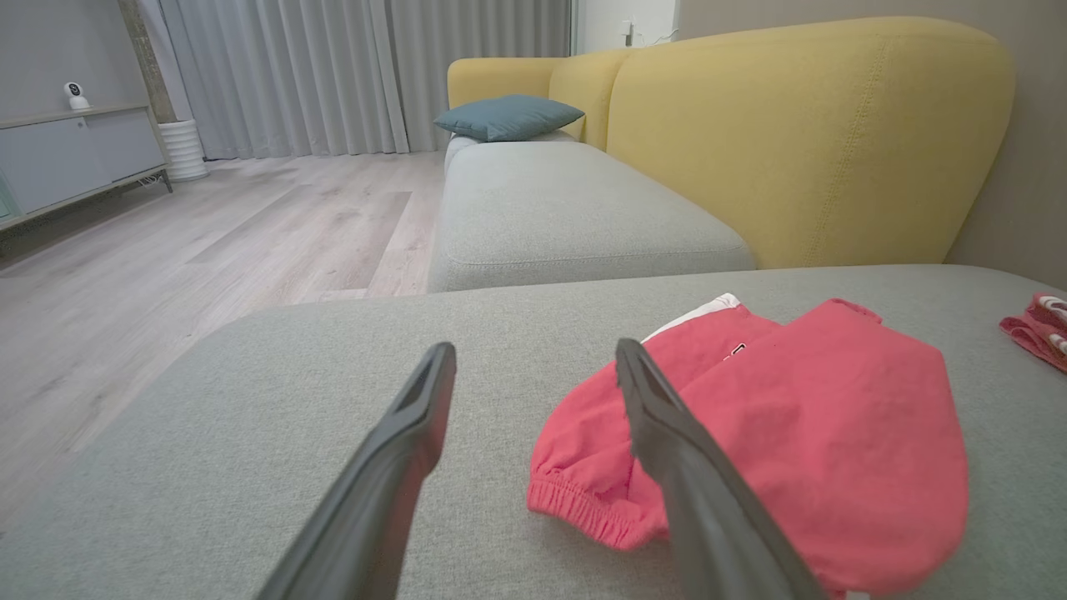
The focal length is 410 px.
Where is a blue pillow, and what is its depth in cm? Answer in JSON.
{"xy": [508, 115], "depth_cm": 161.3}
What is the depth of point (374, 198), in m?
2.221
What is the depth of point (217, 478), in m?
0.251
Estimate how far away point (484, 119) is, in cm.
160.7
